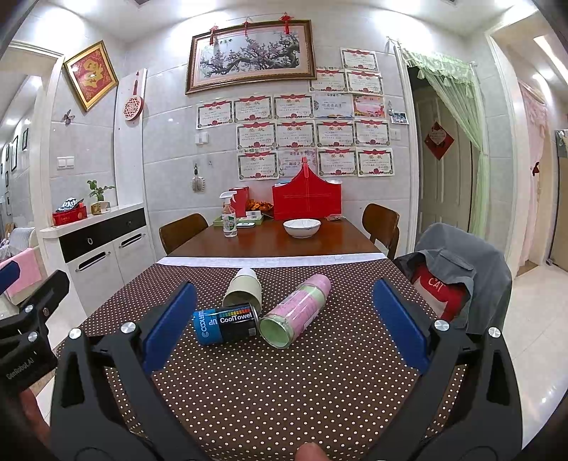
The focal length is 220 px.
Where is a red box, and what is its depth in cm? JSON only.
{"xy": [307, 199], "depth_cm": 129.0}
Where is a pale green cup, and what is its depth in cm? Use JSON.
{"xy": [243, 293], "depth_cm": 42.5}
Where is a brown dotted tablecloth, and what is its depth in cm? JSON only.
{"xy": [284, 390], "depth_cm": 24.5}
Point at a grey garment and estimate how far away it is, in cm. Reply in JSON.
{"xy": [458, 277], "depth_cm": 51.4}
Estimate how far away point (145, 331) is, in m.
0.07
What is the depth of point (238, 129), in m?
1.42
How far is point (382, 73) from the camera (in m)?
1.26
